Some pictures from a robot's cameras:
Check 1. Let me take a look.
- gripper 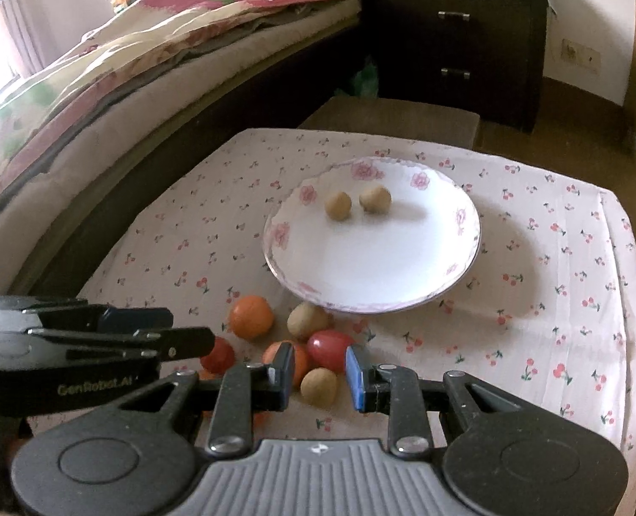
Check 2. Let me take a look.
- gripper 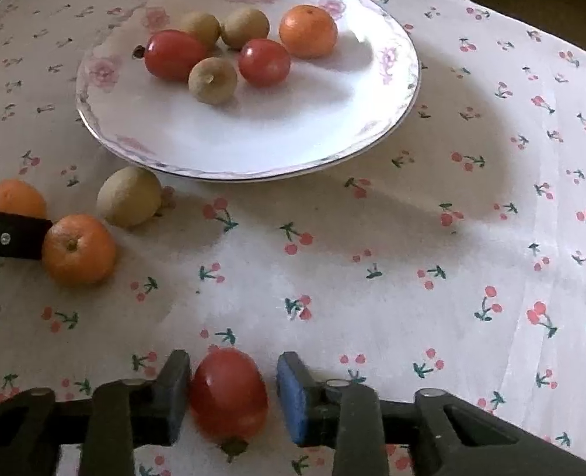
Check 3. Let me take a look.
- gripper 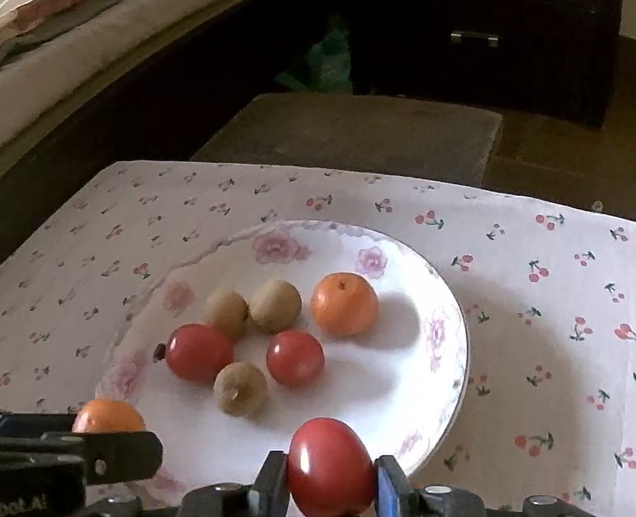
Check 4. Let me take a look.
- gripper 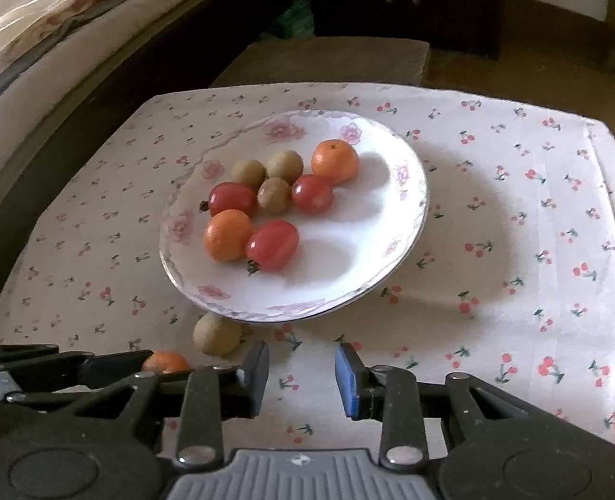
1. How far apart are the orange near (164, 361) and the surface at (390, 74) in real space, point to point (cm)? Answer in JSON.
{"value_cm": 37.3}
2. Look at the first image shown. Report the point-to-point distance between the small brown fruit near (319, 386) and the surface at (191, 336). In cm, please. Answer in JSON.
{"value_cm": 8.7}
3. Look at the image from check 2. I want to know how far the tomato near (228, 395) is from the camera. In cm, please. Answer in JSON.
{"value_cm": 12.6}
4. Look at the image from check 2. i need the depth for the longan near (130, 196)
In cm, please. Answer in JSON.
{"value_cm": 18.2}
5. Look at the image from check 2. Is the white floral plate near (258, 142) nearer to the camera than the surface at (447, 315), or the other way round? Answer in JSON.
{"value": "surface at (447, 315)"}
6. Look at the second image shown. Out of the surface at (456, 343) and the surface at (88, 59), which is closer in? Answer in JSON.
{"value": "surface at (456, 343)"}
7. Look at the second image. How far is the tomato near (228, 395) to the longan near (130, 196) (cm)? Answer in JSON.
{"value_cm": 10.2}
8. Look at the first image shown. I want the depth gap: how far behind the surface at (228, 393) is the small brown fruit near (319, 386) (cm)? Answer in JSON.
{"value_cm": 11.5}
